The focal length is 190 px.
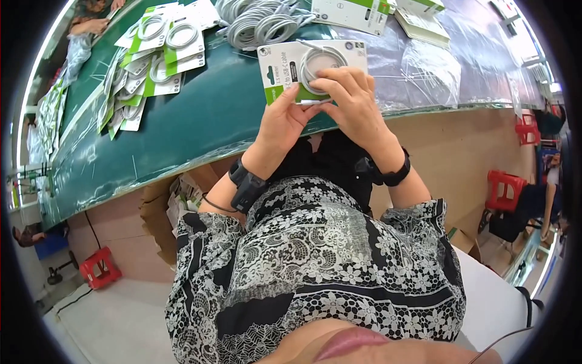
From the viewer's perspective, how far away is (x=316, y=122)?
1.215 ft

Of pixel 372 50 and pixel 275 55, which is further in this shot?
pixel 372 50

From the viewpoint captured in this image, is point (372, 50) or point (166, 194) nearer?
point (372, 50)

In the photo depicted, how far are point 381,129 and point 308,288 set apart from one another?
238 mm

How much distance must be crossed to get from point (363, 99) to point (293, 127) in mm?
123

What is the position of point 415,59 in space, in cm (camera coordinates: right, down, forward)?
(31.8, -29.9, 31.6)

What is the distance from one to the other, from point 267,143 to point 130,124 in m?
0.423

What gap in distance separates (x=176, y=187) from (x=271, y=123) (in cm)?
98.8

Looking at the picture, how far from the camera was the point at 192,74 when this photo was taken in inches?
13.87

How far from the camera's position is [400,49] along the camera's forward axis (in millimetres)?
327

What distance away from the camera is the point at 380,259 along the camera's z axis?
7.67 inches

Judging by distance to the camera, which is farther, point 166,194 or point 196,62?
point 166,194

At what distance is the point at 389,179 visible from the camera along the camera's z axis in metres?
0.295

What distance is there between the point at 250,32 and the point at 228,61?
0.088 metres

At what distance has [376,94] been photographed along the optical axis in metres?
0.347

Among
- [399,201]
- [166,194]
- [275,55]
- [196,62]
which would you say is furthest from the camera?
[166,194]

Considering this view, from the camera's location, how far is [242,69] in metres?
0.352

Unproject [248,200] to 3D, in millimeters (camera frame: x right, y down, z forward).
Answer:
(-64, 35, 281)

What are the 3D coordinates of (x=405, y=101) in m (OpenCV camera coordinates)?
(0.266, -0.176, 0.342)

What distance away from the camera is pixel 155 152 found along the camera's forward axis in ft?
1.215

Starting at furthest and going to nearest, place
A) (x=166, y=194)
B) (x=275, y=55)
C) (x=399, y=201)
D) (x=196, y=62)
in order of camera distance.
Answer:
(x=166, y=194)
(x=196, y=62)
(x=399, y=201)
(x=275, y=55)

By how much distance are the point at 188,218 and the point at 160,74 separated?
0.363 meters

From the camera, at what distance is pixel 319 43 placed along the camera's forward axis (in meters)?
0.227
